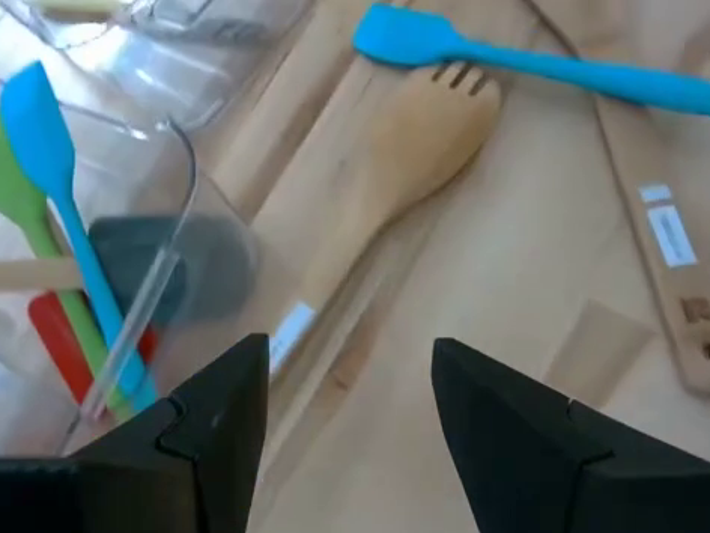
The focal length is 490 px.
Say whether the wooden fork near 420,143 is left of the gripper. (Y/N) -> N.
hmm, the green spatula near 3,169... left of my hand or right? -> Left.
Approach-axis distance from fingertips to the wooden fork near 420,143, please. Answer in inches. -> 7.6 inches.
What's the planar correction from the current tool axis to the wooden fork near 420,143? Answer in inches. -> 2.2 inches right and 1.2 inches up.
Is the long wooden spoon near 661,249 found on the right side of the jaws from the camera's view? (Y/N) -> Y.
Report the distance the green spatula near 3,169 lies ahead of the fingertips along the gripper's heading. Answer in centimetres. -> 16.6 centimetres.
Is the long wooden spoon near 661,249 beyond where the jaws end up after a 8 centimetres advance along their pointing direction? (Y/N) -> Y.
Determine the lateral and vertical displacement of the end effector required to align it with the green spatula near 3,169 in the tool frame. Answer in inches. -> 6.7 inches left and 0.8 inches up.
